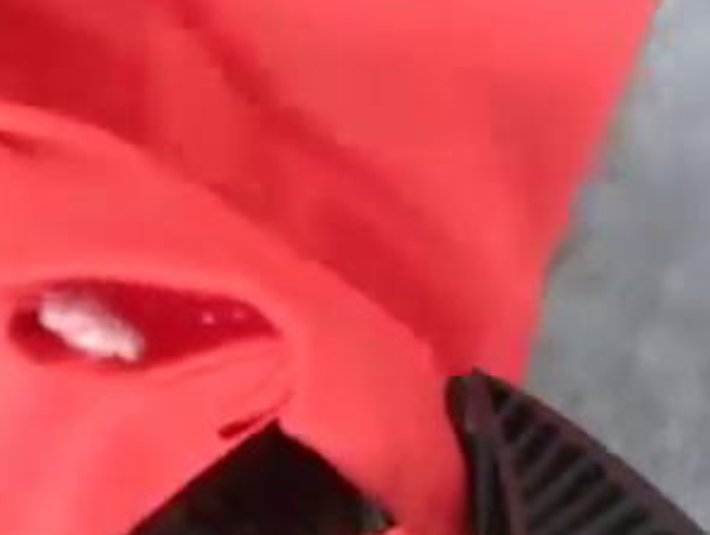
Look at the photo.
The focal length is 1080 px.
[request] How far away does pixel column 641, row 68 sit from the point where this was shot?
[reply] 20.8 cm
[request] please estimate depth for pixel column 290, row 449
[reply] 12.1 cm
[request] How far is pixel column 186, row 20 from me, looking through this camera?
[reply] 19.6 cm
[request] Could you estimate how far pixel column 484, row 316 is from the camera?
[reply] 20.0 cm
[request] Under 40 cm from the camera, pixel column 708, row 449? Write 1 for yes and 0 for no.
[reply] 1
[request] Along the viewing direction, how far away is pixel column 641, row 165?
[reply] 21.1 cm
